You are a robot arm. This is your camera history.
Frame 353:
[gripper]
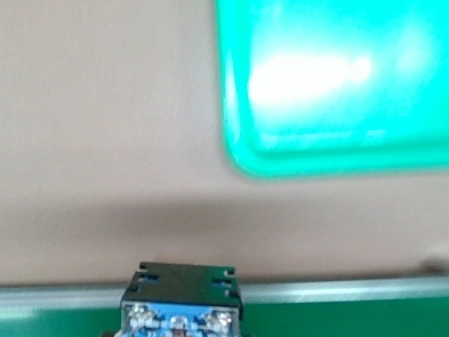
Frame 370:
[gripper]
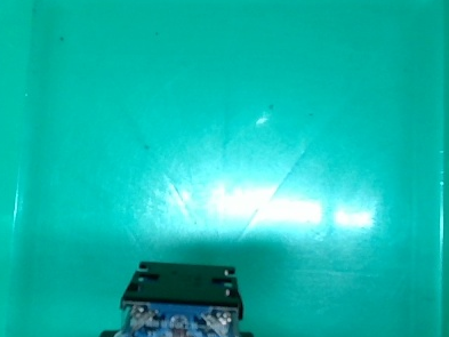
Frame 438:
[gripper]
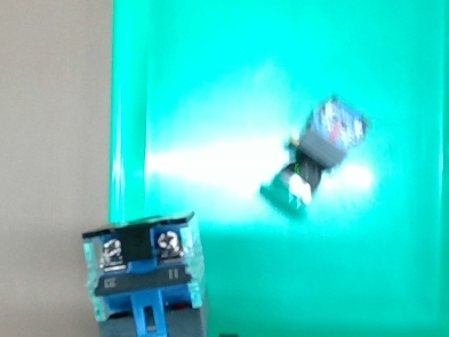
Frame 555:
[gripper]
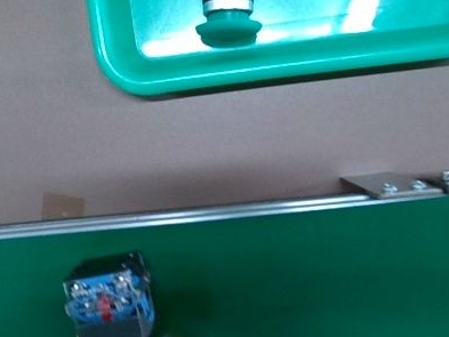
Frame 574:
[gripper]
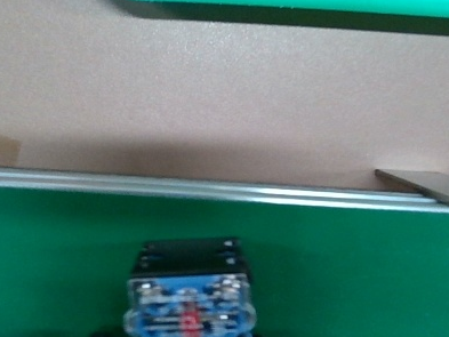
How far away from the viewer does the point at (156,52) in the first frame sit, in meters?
Close to 0.322 m.
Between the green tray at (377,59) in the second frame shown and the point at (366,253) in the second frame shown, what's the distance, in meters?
It comes to 0.096 m.
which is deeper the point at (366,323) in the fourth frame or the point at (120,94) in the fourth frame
The point at (120,94) in the fourth frame, by depth.
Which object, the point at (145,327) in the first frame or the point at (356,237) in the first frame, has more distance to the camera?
The point at (356,237) in the first frame is further.
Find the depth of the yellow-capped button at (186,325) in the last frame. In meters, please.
Close to 0.121 m.
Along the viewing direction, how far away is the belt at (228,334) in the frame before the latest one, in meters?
I'd say 0.232 m.
